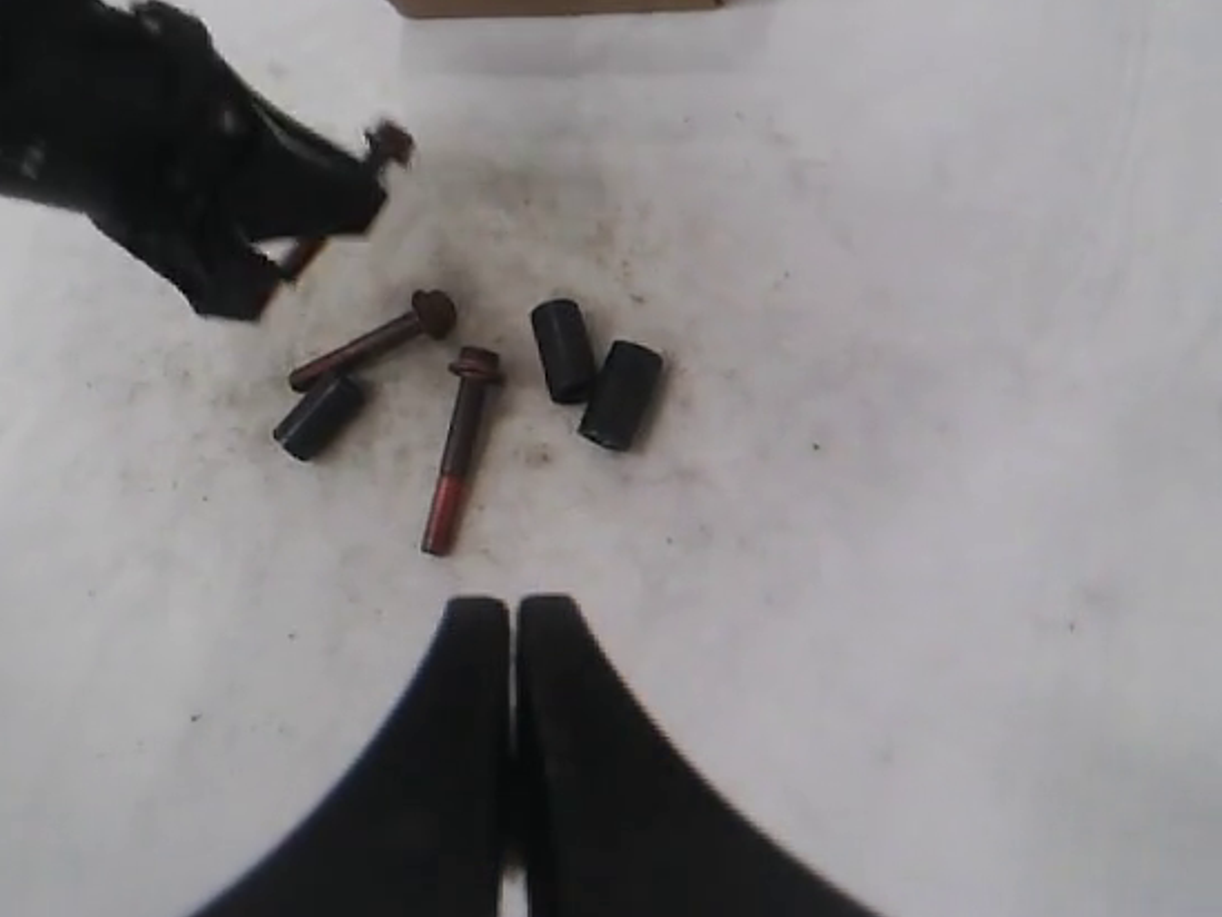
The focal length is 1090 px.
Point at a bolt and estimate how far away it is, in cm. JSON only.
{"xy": [477, 366], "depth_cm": 38.3}
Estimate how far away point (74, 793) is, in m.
0.411
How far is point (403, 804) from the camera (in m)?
0.077
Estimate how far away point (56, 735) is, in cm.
42.5
